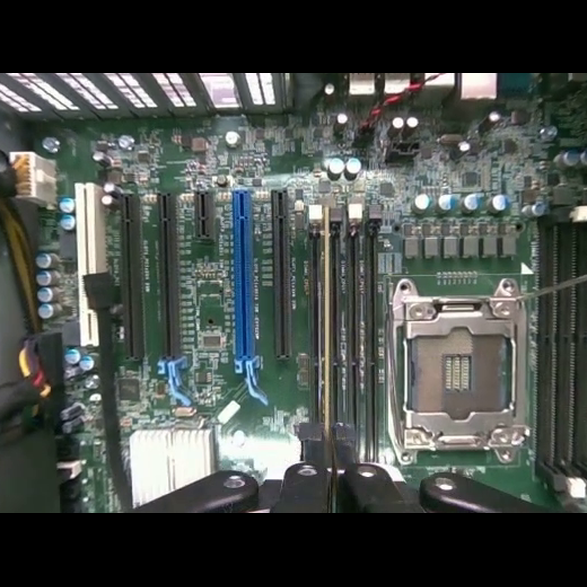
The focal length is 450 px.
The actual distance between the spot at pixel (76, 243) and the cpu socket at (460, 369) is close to 22.1 cm.
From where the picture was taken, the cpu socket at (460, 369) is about 24.2 cm away.
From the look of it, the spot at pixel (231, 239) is 24.5 cm from the camera.
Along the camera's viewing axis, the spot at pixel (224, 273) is 24.6 cm out.
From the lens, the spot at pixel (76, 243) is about 24.2 cm away.
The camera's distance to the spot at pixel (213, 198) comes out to 24.4 cm.
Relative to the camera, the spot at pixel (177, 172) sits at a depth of 24.5 cm.
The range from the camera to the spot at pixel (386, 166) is 24.3 cm.
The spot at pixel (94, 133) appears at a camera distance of 24.5 cm.
